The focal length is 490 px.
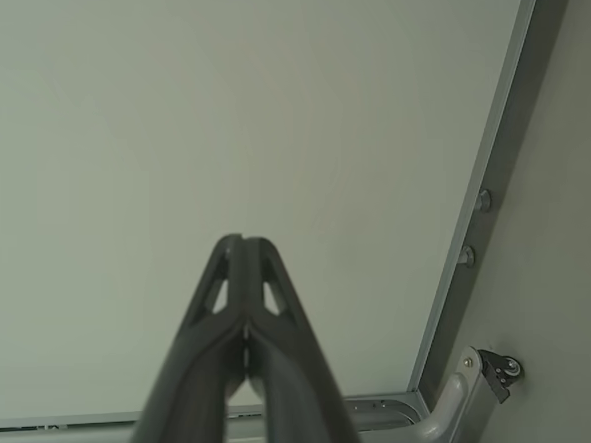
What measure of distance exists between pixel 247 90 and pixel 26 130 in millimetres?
285

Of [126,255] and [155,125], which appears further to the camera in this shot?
[126,255]

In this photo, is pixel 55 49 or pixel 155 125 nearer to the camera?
pixel 55 49

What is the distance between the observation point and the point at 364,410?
0.946 m

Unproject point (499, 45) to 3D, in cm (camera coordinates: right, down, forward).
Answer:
(25.8, -22.5, 65.5)

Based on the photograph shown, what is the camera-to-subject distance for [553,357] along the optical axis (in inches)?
28.06

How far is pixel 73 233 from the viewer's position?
661 millimetres

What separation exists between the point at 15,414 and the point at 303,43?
2.579 feet

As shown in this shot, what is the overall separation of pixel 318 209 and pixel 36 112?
406 mm

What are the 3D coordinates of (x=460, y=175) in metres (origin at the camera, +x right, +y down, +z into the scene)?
(0.236, -0.066, 0.746)

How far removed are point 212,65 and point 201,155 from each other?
12.1cm

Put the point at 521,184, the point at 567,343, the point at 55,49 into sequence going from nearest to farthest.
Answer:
the point at 55,49
the point at 567,343
the point at 521,184

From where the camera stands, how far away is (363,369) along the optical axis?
92.4 cm

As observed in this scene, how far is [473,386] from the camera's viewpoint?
776 millimetres

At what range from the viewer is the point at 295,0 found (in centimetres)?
57.5

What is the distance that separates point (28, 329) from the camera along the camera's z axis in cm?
72.2

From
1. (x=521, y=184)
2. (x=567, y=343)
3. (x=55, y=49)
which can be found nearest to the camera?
(x=55, y=49)

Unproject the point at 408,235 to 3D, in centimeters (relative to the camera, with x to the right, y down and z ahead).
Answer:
(17.1, 2.2, 78.5)

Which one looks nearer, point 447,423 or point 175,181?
point 175,181

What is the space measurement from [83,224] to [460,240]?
57.4cm

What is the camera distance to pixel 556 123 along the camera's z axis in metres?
0.694

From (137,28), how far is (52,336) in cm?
49.8

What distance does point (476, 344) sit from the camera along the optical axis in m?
0.893
